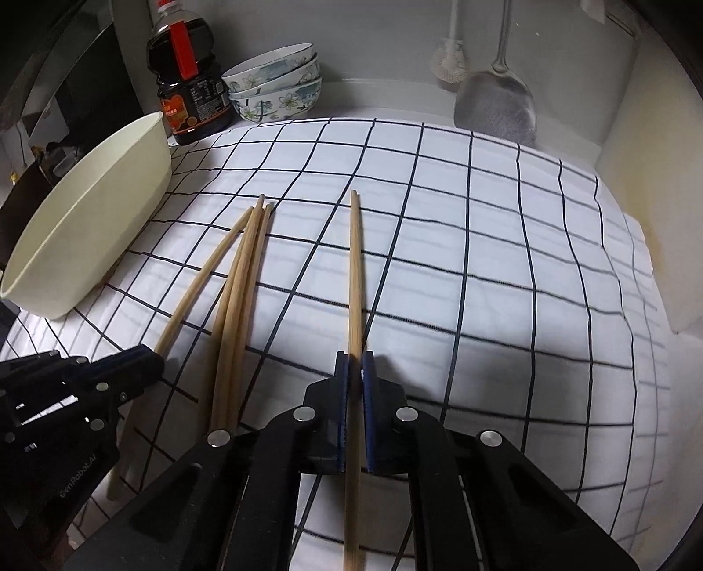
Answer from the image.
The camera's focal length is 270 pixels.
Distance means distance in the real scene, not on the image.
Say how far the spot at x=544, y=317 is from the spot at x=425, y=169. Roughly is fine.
roughly 148 millimetres

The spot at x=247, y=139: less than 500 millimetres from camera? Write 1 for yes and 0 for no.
1

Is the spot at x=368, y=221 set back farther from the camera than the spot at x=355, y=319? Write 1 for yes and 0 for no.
1

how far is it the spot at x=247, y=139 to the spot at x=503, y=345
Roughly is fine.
I get 300 millimetres.

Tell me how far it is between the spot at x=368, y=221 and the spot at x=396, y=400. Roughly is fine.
Looks like 126 millimetres.

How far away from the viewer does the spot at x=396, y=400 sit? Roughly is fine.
Approximately 87 millimetres.

